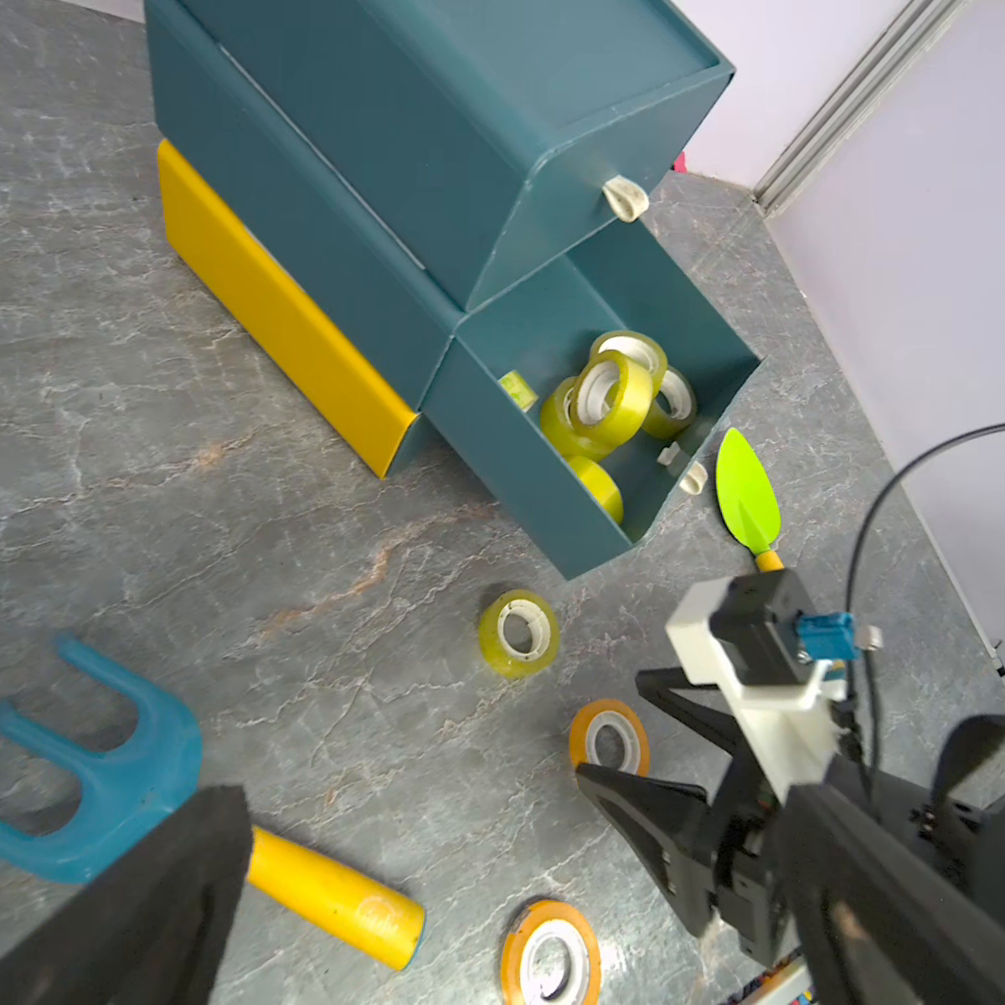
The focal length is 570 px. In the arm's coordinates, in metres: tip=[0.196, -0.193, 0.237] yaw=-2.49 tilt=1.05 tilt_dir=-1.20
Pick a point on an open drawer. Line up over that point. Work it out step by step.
Open drawer: at (511, 462)
Where the gripper would land: (304, 828)
Error right in the picture ≈ 0.058 m
Error up in the picture ≈ 0.147 m
Picture right, in the arm's axes = (cos(yaw), sin(yaw)) = (cos(-2.49), sin(-2.49)) = (-0.795, -0.606)
Picture up, in the arm's axes = (-sin(yaw), cos(yaw)) = (0.606, -0.795)
Move = error right × picture right + error up × picture up = 0.058 × (-0.795, -0.606) + 0.147 × (0.606, -0.795) = (0.043, -0.152) m
Target = tip + move = (0.196, -0.193) + (0.043, -0.152) = (0.239, -0.345) m
Length of the move = √(0.043² + (-0.152)²) = 0.158 m
Lined up already (within 0.02 m)? 0.158 ≥ 0.02, so no
